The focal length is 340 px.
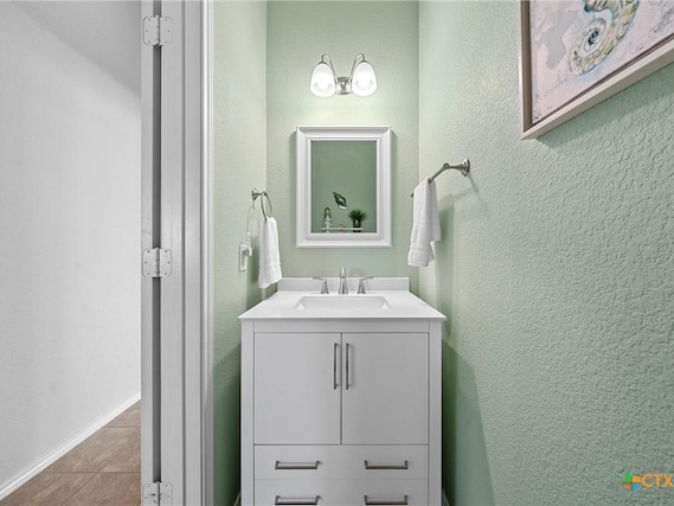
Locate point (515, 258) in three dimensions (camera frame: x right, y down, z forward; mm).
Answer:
(467, 16, 886)

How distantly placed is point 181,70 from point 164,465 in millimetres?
1289

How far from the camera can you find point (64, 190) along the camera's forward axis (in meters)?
1.86

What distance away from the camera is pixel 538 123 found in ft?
2.41

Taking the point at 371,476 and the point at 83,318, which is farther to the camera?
the point at 83,318

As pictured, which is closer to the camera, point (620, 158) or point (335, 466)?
point (620, 158)

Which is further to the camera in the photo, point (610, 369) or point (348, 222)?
point (348, 222)

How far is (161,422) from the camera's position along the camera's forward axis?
1.14 m

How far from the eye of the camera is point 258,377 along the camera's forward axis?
4.10 feet

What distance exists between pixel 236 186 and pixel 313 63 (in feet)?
3.47

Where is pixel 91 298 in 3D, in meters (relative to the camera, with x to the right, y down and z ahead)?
(-1.46, 0.27, 2.08)

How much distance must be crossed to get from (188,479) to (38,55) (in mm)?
2048

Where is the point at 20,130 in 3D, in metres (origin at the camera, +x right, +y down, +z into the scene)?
(-1.44, -0.56, 1.59)

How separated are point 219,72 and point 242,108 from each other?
275 mm

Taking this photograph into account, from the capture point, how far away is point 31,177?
1649 millimetres

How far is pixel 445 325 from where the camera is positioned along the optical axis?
1504 mm

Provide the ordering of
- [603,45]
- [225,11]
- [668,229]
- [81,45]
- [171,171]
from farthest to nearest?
[81,45] > [225,11] > [171,171] > [603,45] > [668,229]

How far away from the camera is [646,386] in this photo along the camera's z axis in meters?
0.50

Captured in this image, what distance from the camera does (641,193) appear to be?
20.1 inches

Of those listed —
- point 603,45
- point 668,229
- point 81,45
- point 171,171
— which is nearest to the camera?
point 668,229

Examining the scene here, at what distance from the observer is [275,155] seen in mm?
2042

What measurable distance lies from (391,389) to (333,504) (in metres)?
0.46

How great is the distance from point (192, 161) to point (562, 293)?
1104mm
